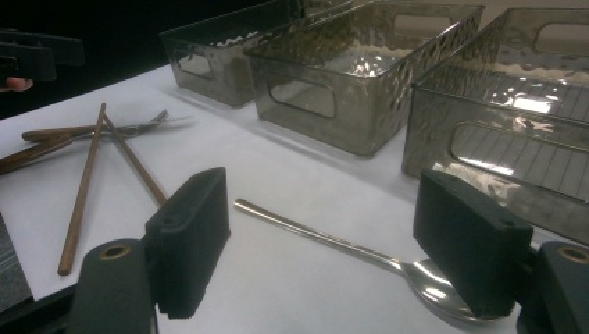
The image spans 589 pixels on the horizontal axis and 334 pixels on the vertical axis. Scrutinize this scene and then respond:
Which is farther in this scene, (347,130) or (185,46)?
(185,46)

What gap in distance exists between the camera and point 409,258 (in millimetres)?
189

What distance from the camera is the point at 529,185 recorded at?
0.595ft

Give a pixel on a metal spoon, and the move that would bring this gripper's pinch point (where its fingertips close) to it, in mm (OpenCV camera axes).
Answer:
(310,233), offset (3, 40, 100)

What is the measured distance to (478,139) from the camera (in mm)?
192

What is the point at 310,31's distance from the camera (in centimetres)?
37.3

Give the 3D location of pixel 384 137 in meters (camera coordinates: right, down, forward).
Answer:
(0.082, -0.027, 0.276)

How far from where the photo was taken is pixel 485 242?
0.228 ft

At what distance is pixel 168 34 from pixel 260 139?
0.24 m

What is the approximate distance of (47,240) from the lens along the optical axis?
231 mm

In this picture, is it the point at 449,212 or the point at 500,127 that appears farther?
the point at 500,127

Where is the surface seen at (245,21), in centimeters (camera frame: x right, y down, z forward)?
(-8.3, -24.8, 51.3)

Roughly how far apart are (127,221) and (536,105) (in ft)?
1.36

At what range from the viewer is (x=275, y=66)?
28.4 cm

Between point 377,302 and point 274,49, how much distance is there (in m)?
0.28

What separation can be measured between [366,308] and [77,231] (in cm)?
21.9

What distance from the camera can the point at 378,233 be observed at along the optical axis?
0.21 meters

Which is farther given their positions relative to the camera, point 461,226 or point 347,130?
point 347,130
